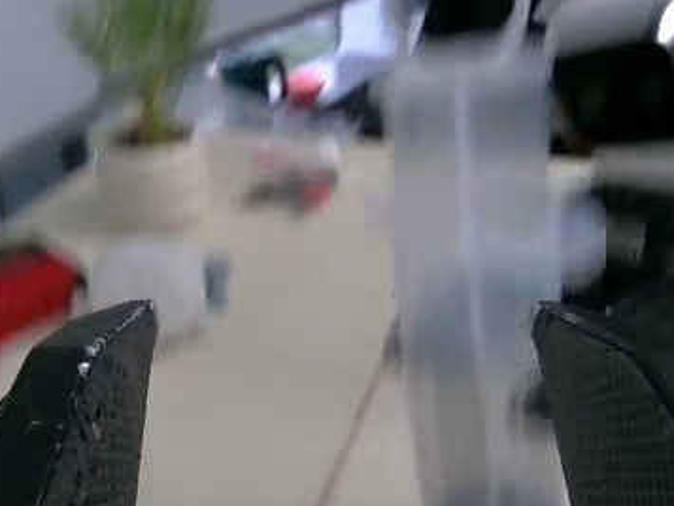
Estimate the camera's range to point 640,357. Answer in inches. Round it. 3
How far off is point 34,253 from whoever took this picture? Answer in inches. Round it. 21
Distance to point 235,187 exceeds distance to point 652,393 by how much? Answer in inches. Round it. 23
